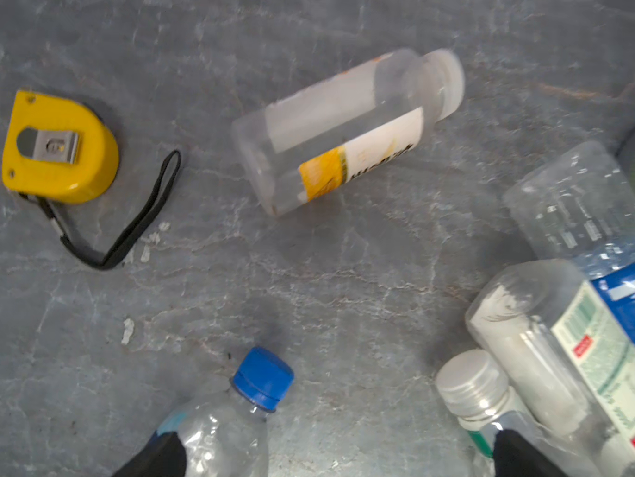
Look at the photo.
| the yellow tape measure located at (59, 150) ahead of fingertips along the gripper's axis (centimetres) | 13.7 |
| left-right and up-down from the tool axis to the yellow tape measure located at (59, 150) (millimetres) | 163 to the left / 65 up |
